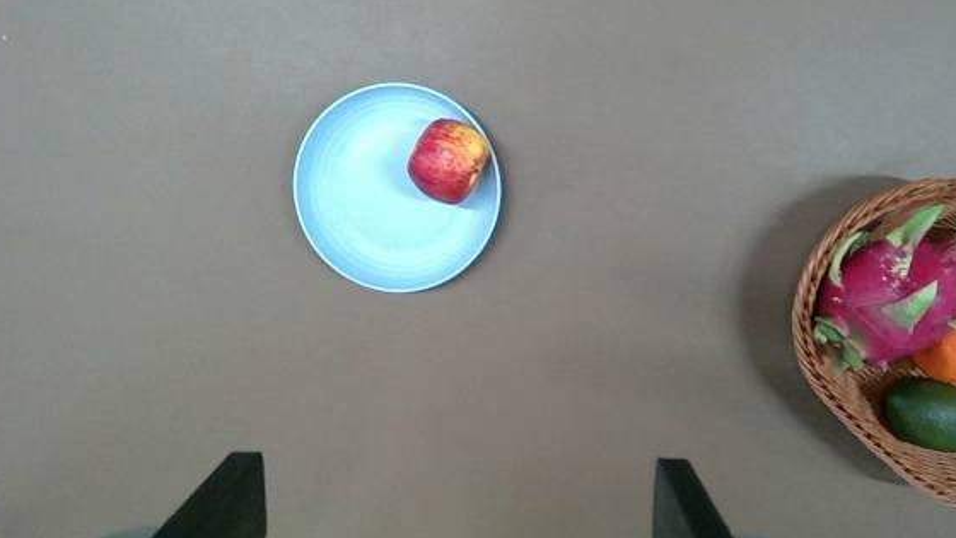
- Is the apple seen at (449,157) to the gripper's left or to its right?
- Left
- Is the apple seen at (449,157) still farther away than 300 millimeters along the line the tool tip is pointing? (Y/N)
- Y
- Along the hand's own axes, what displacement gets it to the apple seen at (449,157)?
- 35 millimeters left; 102 millimeters up; 417 millimeters forward
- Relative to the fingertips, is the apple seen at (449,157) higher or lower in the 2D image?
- Higher
